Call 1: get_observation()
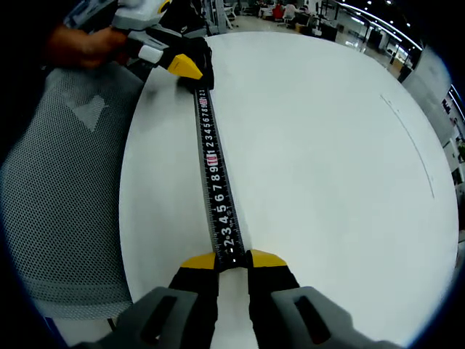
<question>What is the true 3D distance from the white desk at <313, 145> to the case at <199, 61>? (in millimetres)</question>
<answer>Taking depth into account, the white desk at <313, 145> and the case at <199, 61> are 195 millimeters apart.</answer>
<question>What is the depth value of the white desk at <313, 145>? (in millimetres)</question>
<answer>The photo places the white desk at <313, 145> at a depth of 166 millimeters.</answer>
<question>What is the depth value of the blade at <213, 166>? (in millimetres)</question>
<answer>The camera sees the blade at <213, 166> at a depth of 146 millimeters.</answer>
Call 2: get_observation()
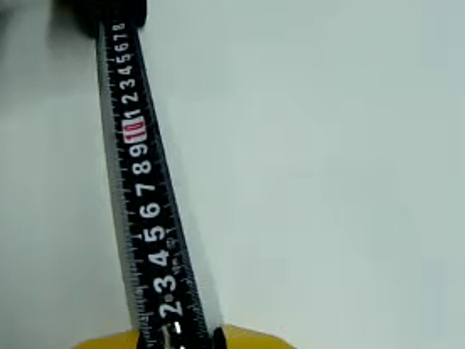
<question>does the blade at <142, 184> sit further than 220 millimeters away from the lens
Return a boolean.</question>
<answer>false</answer>
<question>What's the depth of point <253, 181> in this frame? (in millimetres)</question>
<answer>Along the camera's viewing axis, point <253, 181> is 162 millimeters out.</answer>
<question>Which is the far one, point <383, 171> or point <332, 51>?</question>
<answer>Of point <383, 171> and point <332, 51>, the more distant from the viewpoint is point <332, 51>.</answer>
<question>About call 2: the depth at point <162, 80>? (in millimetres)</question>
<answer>The camera depth at point <162, 80> is 188 millimeters.</answer>
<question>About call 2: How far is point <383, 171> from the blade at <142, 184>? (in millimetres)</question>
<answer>A string stretched from point <383, 171> to the blade at <142, 184> would measure 117 millimeters.</answer>
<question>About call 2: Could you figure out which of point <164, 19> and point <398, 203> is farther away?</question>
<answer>Between point <164, 19> and point <398, 203>, the one lying at greater depth is point <164, 19>.</answer>
